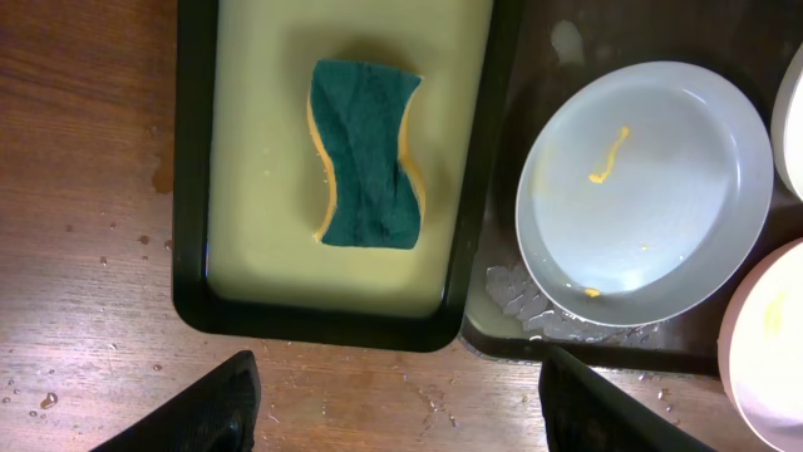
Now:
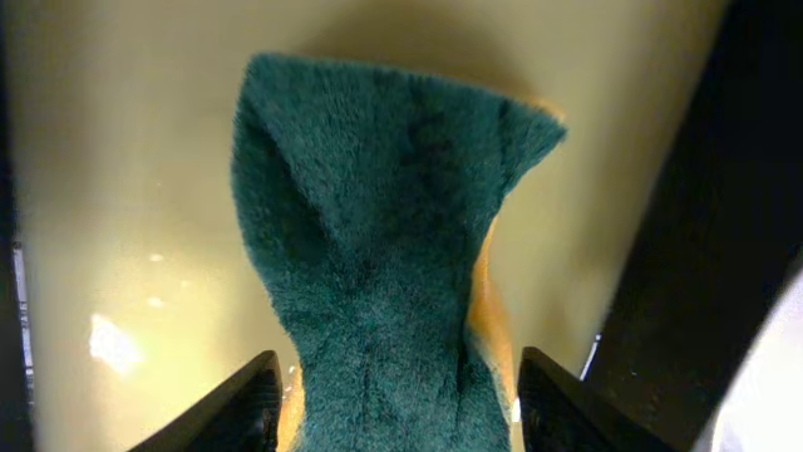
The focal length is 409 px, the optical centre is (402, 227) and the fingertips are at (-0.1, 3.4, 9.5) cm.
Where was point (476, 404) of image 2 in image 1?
[403, 188]
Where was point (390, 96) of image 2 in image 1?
[362, 72]
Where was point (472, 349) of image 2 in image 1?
[399, 167]
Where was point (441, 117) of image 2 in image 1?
[377, 76]
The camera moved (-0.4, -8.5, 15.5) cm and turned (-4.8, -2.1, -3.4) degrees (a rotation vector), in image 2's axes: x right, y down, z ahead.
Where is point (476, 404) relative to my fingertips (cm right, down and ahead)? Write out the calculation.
Match in image 1: (403, 188)
Lens distortion: small
With the camera's turn undone = (403, 188) rotated by (4.8, 2.1, 3.4) degrees = (421, 154)
Disparity in y = 154 − 404 = -250 px
Pixels from centre = 154 − 227 = -73 px
Depth = (focal length × move down − pixels from centre × move ahead) / disparity = (409 × (-8.5) − (-73) × 15.5) / (-250) = (-3476.5 − (-1131.5)) / (-250) = -2345 / (-250) = 9.4 cm
Right of the camera = (x − centre x) × depth / focal length = (476 − 402) × 9.4 / 409 = 1.7 cm
Down from the camera = (y − centre y) × depth / focal length = (404 − 227) × 9.4 / 409 = 4.1 cm
From the fingertips = (right, down, depth) − fingertips = (1.7, 4.1, 9.4) − (-0.1, 3.4, 9.5) = (1.8, 0.7, -0.1) cm
Between the fingers? yes
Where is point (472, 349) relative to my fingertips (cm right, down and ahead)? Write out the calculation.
Match in image 1: (399, 167)
Lens distortion: small
With the camera's turn undone = (399, 167) rotated by (4.8, 2.1, 3.4) degrees = (419, 132)
Disparity in y = 132 − 349 = -217 px
Pixels from centre = 132 − 227 = -95 px
Depth = (focal length × move down − pixels from centre × move ahead) / disparity = (409 × (-8.5) − (-95) × 15.5) / (-217) = (-3476.5 − (-1472.5)) / (-217) = -2004 / (-217) = 9.2 cm
Right of the camera = (x − centre x) × depth / focal length = (472 − 402) × 9.2 / 409 = 1.6 cm
Down from the camera = (y − centre y) × depth / focal length = (349 − 227) × 9.2 / 409 = 2.7 cm
From the fingertips = (right, down, depth) − fingertips = (1.6, 2.7, 9.2) − (-0.1, 3.4, 9.5) = (1.7, -0.7, -0.3) cm
Between the fingers? yes
